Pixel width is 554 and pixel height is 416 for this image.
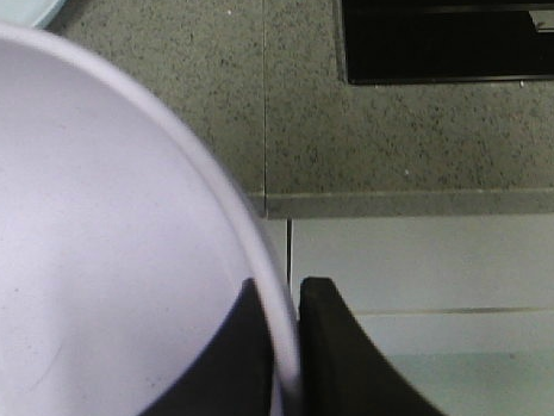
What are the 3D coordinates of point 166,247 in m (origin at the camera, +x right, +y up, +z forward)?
(-0.027, -0.010, 0.148)

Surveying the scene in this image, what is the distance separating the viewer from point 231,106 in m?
0.445

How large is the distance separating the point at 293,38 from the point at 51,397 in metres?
0.372

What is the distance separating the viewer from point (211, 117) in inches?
17.36

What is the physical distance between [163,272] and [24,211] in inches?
1.59

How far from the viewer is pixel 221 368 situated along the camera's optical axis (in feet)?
0.274

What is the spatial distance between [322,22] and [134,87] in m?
0.396

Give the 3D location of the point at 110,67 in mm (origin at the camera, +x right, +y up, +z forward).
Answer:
(-32, 27, 112)

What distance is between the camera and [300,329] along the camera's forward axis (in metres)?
0.110

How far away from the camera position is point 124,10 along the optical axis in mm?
485

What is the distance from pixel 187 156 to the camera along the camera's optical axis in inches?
4.39

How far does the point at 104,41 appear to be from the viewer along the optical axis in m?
0.471

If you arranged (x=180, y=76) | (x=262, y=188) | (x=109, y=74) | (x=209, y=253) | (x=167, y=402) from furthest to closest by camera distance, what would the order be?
1. (x=180, y=76)
2. (x=262, y=188)
3. (x=209, y=253)
4. (x=109, y=74)
5. (x=167, y=402)

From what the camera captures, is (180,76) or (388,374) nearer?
(388,374)

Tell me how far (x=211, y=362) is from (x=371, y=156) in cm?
35.7

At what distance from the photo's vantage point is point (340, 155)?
42.9 cm

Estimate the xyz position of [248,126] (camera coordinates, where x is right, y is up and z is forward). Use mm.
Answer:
(-21, 60, 437)

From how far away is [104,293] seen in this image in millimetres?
155

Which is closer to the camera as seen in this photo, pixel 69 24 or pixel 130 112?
pixel 130 112

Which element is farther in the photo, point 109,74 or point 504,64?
point 504,64

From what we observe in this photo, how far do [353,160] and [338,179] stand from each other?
0.019m

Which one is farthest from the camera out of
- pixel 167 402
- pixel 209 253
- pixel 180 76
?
pixel 180 76

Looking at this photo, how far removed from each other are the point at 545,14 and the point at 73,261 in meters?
0.456
